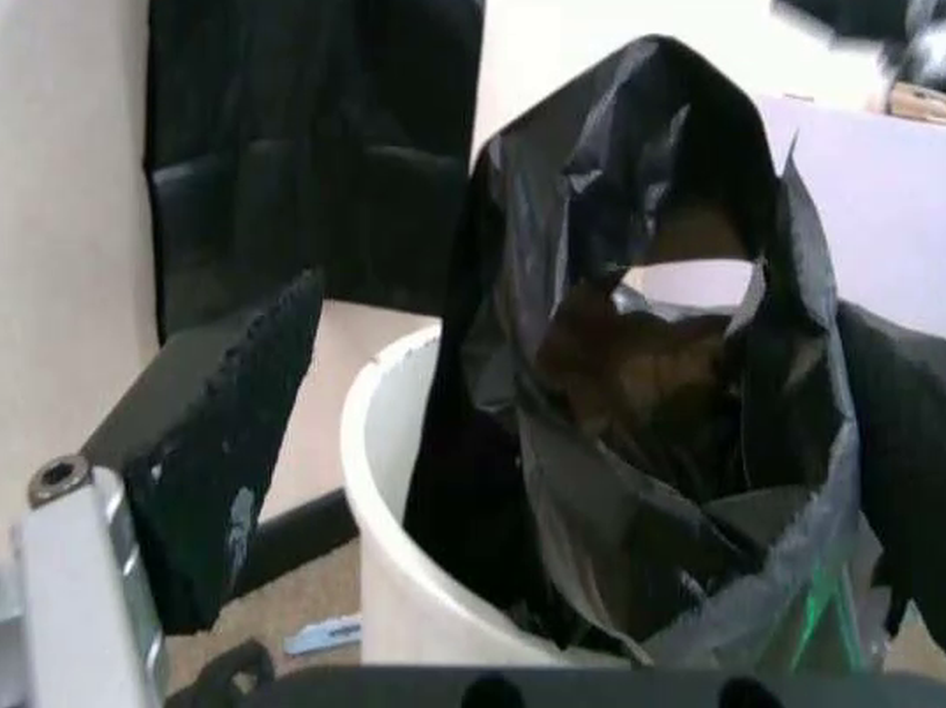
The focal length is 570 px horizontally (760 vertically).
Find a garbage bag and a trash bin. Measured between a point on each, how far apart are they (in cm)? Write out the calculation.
Garbage bag: at (314, 62), depth ≈ 44.2 cm
Trash bin: at (423, 617), depth ≈ 21.4 cm
Offset in the image plane ≈ 25.4 cm
Depth offset = 44.2 - 21.4 = 22.8 cm
Total distance = √(offset in the image plane² + depth offset²) = √(25.4² + 22.8²) = 34.1 cm
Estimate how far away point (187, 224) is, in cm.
37.9
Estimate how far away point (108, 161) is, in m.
0.394
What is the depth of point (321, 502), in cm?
60.7
